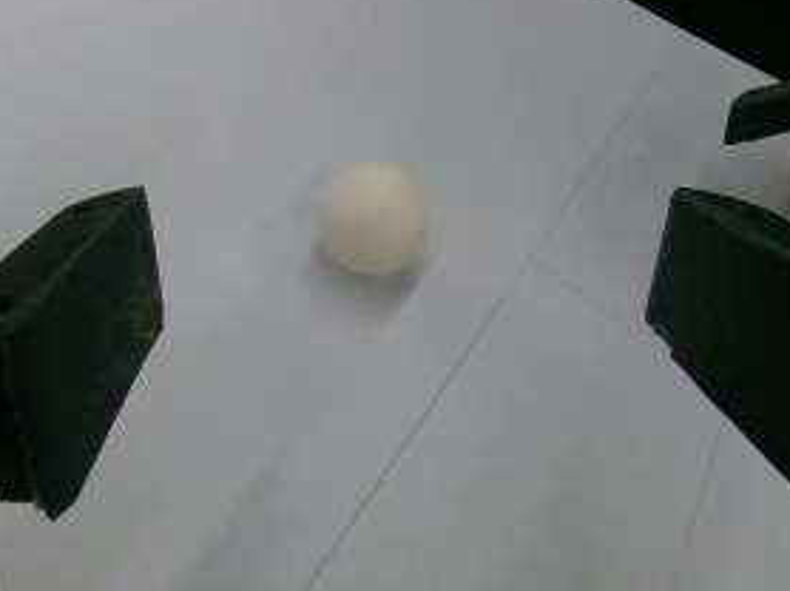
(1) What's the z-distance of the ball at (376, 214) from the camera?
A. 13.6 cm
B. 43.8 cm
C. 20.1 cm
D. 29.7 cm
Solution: C
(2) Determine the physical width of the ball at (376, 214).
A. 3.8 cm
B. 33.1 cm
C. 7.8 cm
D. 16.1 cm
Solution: A
